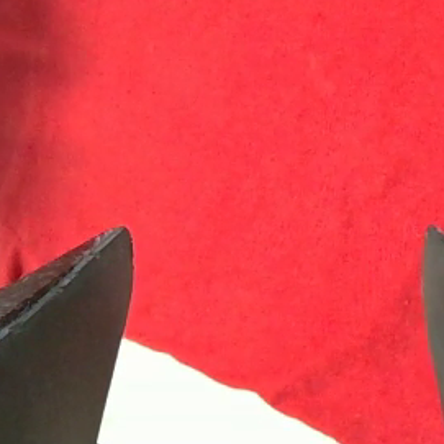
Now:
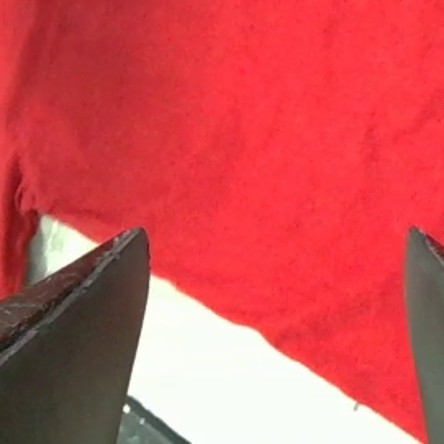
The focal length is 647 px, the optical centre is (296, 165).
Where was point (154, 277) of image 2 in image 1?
[154, 350]
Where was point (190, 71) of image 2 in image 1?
[178, 158]
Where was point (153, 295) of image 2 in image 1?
[153, 370]
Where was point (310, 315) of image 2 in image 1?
[303, 371]
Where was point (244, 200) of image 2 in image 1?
[235, 271]
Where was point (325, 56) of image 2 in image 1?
[298, 136]
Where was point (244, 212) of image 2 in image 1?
[236, 281]
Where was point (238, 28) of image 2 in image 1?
[219, 117]
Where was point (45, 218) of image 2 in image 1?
hidden
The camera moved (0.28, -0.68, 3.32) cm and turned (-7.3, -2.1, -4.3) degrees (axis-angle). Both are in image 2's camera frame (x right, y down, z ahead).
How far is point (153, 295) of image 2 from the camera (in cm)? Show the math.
Match in image 1: (153, 370)
Lens distortion: small
With the camera's turn undone = (153, 370) rotated by (7.3, 2.1, 4.3) degrees = (170, 271)
Shift in y = 271 - 295 = -24 px
Pixels from centre = 271 - 165 = 106 px
Depth = (focal length * move down - pixels from centre * move ahead) / shift = (647 * (-0.68) - 106 * 3.32) / (-24) = (-439.96 - 351.92) / (-24) = -791.88 / (-24) = 33.0 cm
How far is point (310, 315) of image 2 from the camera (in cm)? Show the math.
Match in image 1: (303, 371)
Lens distortion: small
With the camera's turn undone = (303, 371) rotated by (7.3, 2.1, 4.3) degrees = (314, 284)
Shift in y = 284 - 315 = -31 px
Pixels from centre = 284 - 165 = 119 px
Depth = (focal length * move down - pixels from centre * move ahead) / shift = (647 * (-0.68) - 119 * 3.32) / (-31) = (-439.96 - 395.08) / (-31) = -835.04 / (-31) = 26.9 cm
